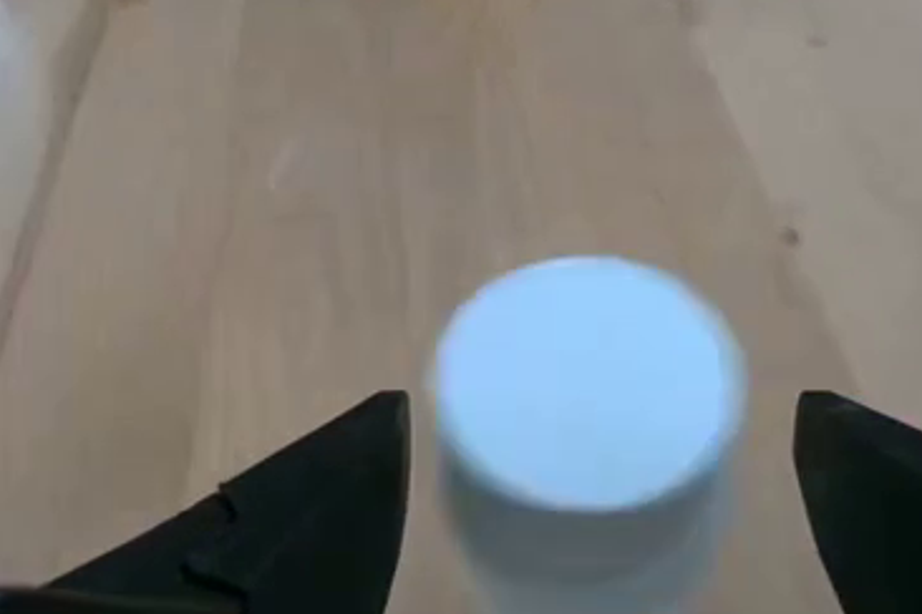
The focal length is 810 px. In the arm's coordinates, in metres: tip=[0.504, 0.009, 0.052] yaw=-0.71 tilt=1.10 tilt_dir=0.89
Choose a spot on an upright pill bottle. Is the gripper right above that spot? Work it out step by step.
Upright pill bottle: pixel (588, 454)
Spot straight below the gripper: (598, 422)
Error right in the image ≈ -0.002 m
Error up in the image ≈ -0.013 m
Image right, in the arm's axes = (cos(yaw), sin(yaw)) = (cos(-0.71), sin(-0.71)) = (0.758, -0.652)
Image up, in the arm's axes = (-sin(yaw), cos(yaw)) = (0.652, 0.758)
Move = error right × image right + error up × image up = -0.002 × (0.758, -0.652) + (-0.013) × (0.652, 0.758) = (-0.010, -0.009) m
Goal = tip + move = (0.504, 0.009) + (-0.010, -0.009) = (0.494, 0.000) m
Length of the move = √((-0.010)² + (-0.009)²) = 0.013 m
Lined up (within 0.02 m)? 0.013 < 0.02, so yes
